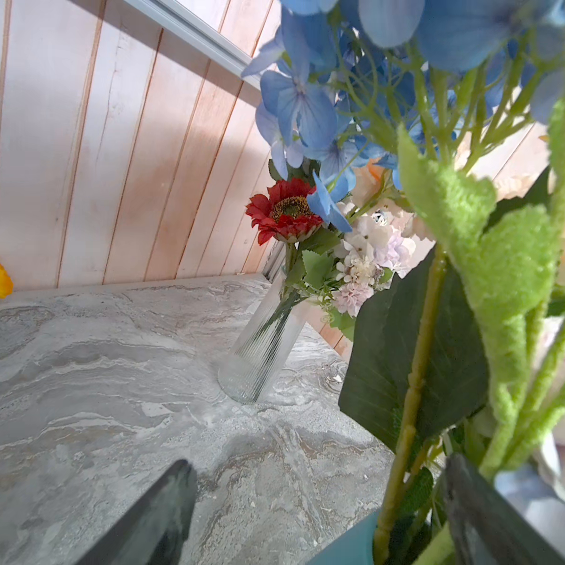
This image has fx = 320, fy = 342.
Operator: If you scatter-plot the objects' pixel coordinates on matplotlib's default y-up axes without inverting them, which of the red bloom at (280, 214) or the teal vase is plotted lower?
Robot: The red bloom.
Operator: Suppose the wrist-camera picture is spun 180 degrees. Of the red bloom or the teal vase, which ends up closer to the image's top?
Robot: The teal vase.
Operator: Suppose the red bloom and the teal vase were aligned directly in front of the lens, one behind the other. Which would be hidden, the teal vase or the red bloom?
Robot: The red bloom.
